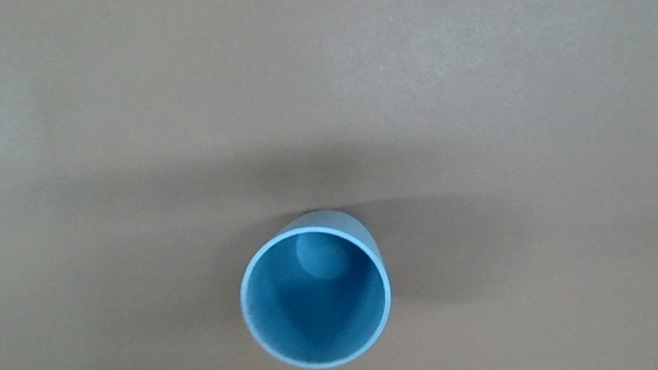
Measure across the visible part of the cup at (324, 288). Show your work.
True size: about 8.4 cm
Opposite edges: (256, 340), (377, 249)
Size in pixels = sqrt((377 - 256)^2 + (340 - 249)^2) = 151 px
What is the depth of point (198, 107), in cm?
36.7
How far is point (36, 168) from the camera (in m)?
0.375
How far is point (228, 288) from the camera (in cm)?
39.1
